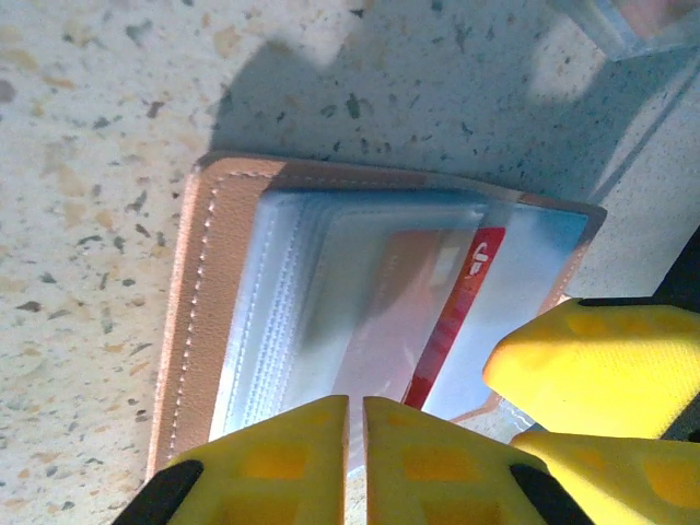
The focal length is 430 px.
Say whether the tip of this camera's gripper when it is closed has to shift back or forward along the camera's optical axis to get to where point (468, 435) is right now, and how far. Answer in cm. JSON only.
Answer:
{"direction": "back", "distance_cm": 2.2}

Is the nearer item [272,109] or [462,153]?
[272,109]

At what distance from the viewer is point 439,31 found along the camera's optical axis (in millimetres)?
87

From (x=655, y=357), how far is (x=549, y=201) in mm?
55

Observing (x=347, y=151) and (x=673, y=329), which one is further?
(x=673, y=329)

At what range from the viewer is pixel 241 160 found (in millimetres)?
68

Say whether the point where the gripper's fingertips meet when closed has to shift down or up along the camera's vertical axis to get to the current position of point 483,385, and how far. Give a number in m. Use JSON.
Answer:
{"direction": "down", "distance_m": 0.019}

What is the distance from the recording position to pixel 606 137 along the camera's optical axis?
0.175m

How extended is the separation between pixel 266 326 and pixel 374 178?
3.7cm

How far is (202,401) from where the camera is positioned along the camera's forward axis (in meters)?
0.087

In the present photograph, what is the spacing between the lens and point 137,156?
0.202ft

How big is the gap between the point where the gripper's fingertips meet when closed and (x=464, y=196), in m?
0.060

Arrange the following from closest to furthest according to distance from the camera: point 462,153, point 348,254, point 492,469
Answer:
point 492,469
point 348,254
point 462,153

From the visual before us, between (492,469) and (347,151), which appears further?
(347,151)

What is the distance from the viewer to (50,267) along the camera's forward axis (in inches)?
2.42

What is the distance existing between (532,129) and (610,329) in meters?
0.064

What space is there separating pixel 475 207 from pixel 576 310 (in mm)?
55

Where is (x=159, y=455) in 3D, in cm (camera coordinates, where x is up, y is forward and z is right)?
(-4.1, 9.0, -4.1)

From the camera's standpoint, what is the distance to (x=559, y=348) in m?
0.119

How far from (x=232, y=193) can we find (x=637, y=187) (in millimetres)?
254

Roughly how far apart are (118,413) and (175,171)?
0.165 ft

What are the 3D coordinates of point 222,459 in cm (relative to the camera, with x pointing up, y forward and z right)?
(-3.0, 6.4, -1.9)

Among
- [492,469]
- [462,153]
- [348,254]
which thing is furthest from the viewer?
[462,153]

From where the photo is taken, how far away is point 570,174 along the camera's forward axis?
169mm

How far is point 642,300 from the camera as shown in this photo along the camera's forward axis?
13.2 cm

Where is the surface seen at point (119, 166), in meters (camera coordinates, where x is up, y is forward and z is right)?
(0.014, 0.061, -0.033)

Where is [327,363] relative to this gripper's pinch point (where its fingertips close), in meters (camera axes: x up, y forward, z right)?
(0.011, 0.004, -0.006)
